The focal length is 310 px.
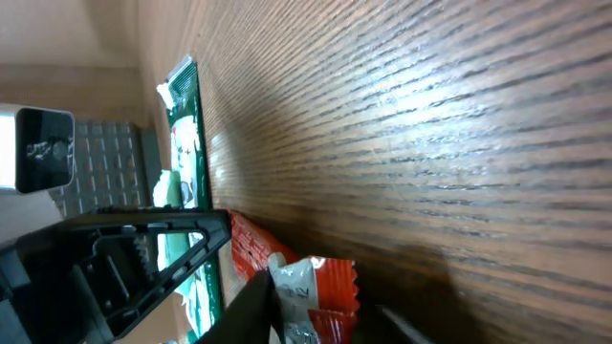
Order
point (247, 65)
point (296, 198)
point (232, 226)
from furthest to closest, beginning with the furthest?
1. point (232, 226)
2. point (247, 65)
3. point (296, 198)

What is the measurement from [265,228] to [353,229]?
2.74 inches

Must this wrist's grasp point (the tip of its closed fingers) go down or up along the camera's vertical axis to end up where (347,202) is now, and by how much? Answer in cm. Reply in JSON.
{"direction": "up", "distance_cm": 2.6}

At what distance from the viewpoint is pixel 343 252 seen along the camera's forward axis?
0.312 feet

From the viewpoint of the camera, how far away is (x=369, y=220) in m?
0.083

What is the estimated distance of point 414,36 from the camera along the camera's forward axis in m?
0.063

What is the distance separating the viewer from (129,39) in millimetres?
722

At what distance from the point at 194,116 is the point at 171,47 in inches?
5.12

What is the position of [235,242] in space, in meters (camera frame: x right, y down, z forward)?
(-0.035, 0.037, 0.163)

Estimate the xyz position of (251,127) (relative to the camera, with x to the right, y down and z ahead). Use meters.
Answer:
(-0.025, -0.021, 0.148)

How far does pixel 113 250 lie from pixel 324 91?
0.450ft

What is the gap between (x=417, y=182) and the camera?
0.067 meters

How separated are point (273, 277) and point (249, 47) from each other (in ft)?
0.331

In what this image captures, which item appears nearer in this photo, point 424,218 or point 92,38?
point 424,218

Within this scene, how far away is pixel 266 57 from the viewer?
4.92 inches

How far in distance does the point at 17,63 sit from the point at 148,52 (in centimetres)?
50.1

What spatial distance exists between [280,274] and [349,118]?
46mm

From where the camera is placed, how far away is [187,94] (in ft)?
0.821

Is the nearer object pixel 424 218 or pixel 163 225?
pixel 424 218

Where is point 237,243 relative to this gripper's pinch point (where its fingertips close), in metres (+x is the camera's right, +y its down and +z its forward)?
(-0.033, 0.002, 0.064)

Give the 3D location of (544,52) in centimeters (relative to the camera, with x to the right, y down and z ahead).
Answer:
(3.5, -1.7, 4.4)

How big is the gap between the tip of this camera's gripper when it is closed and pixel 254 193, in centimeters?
7.0

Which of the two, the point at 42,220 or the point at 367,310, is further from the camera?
the point at 42,220

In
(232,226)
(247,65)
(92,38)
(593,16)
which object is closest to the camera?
(593,16)

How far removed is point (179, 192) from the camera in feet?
0.955

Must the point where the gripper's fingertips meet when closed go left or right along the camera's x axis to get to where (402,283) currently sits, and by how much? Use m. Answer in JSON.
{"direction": "right", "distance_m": 0.024}

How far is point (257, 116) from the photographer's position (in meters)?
0.139
